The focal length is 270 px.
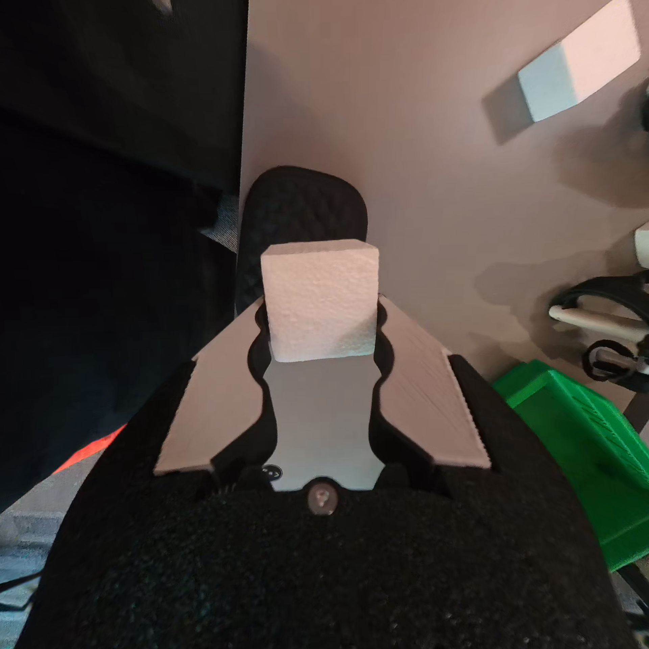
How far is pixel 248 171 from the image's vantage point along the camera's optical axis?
26.9 cm

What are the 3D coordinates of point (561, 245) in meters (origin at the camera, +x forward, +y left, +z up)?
(0.309, -0.270, 0.089)

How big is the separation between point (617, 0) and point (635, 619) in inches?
133.19

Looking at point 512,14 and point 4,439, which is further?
point 512,14

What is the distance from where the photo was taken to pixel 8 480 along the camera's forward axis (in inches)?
6.67

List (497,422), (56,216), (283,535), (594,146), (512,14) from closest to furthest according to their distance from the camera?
(283,535), (497,422), (56,216), (512,14), (594,146)

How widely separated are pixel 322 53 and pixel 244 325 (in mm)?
274

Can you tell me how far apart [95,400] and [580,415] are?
535 mm

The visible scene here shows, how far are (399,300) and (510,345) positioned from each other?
164 millimetres

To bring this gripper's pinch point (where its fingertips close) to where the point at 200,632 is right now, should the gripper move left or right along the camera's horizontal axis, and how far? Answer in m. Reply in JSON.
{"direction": "left", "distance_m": 0.017}

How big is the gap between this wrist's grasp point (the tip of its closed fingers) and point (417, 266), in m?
0.197

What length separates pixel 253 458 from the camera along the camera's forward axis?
70 mm

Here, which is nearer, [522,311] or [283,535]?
[283,535]

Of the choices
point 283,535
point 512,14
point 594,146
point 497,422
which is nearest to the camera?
point 283,535

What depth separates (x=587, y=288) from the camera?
0.292 m

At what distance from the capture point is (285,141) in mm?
262

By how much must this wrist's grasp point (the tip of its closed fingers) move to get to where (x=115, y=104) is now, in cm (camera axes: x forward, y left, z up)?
(0.5, 12.1, 11.4)

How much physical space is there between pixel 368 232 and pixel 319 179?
0.074m

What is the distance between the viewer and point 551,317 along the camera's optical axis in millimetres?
338

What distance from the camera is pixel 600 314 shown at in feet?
0.988

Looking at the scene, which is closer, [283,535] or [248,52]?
[283,535]

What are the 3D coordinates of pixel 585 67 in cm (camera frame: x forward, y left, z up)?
(21.1, -20.3, 20.0)

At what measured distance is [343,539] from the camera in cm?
4.6

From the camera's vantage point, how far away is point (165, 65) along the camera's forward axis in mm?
183

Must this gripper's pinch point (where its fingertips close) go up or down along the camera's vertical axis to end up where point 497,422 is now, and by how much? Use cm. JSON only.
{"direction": "down", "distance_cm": 4.0}

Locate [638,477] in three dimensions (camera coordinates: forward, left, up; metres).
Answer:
(0.368, -0.424, -0.206)

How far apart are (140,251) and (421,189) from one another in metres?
0.268
